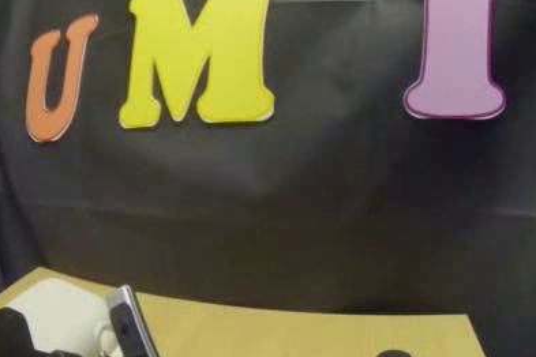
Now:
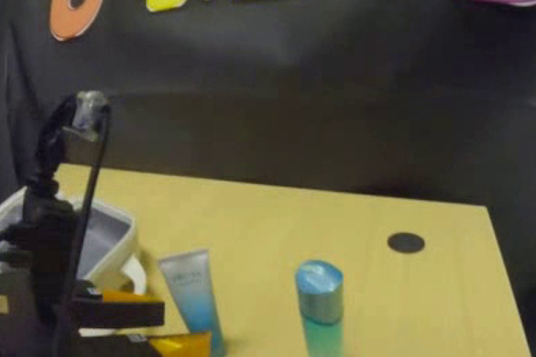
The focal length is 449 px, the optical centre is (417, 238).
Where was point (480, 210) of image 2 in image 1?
[462, 318]
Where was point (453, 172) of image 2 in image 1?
[432, 286]
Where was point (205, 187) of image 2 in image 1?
[190, 309]
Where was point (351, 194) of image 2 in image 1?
[334, 312]
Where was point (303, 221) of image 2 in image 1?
[291, 343]
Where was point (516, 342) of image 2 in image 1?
out of view
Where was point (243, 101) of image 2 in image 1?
[222, 225]
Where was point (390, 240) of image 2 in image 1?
out of view
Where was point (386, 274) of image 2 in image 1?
out of view
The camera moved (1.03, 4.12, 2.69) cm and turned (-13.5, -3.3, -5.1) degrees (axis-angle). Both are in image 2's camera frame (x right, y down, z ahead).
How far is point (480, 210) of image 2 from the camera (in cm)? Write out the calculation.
Same point in image 1: (462, 318)
Lens distortion: too large to triangulate
Estimated depth ≈ 84.4 cm
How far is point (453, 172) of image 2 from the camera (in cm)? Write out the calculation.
Same point in image 1: (432, 286)
Lens distortion: too large to triangulate
Estimated depth ≈ 81.7 cm
